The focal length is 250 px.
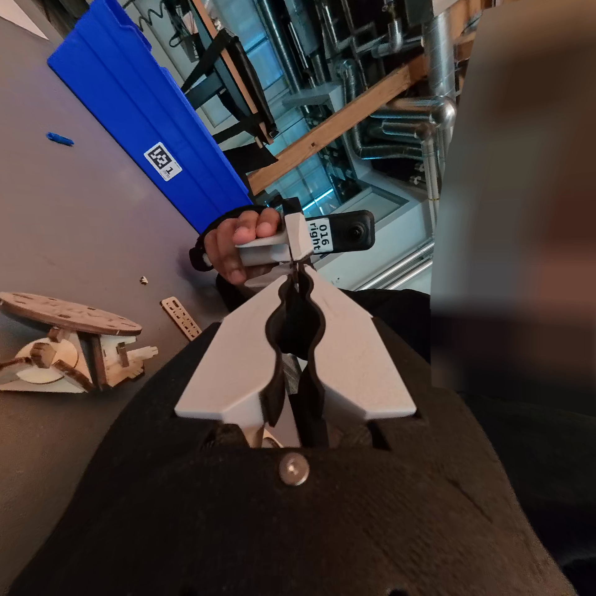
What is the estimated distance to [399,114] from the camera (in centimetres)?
257.0

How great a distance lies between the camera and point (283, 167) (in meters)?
2.655

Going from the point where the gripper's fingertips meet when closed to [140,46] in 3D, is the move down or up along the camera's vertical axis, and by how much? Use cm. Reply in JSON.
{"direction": "up", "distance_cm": 26.5}

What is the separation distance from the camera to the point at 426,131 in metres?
2.412

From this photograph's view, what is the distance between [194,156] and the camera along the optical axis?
0.349 metres

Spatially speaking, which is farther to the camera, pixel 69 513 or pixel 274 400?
pixel 274 400

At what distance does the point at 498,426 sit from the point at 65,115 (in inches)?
21.35

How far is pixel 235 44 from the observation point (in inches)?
46.13

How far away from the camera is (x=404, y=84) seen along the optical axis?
2.515m

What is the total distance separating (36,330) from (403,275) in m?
3.419

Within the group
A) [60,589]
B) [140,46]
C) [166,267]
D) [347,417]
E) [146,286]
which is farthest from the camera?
[140,46]

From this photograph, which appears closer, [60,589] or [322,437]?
[60,589]

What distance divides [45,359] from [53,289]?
0.220 feet

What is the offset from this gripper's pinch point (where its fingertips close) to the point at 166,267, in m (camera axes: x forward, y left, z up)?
(0.103, 0.135, 0.017)

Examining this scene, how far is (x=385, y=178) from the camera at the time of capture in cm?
393.3

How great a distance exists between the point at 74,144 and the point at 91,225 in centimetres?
11.1

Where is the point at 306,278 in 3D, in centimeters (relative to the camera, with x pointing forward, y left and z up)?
(12.4, -0.4, 1.0)

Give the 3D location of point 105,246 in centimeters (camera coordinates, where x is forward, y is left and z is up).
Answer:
(19.1, 14.7, 3.9)

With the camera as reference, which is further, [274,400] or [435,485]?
[274,400]

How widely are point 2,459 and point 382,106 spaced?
3.572 m

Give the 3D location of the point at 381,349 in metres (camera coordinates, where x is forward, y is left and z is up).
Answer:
(0.083, -0.028, -0.017)

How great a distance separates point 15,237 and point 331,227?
0.826 ft

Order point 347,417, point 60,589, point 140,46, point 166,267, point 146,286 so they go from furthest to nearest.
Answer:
point 140,46
point 166,267
point 146,286
point 347,417
point 60,589

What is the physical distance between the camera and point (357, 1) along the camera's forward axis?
3053 millimetres

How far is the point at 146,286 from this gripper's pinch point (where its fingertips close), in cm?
13.7

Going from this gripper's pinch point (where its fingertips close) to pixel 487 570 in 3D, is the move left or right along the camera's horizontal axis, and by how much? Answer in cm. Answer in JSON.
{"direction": "right", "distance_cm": 2.9}

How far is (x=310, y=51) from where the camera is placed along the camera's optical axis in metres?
4.082
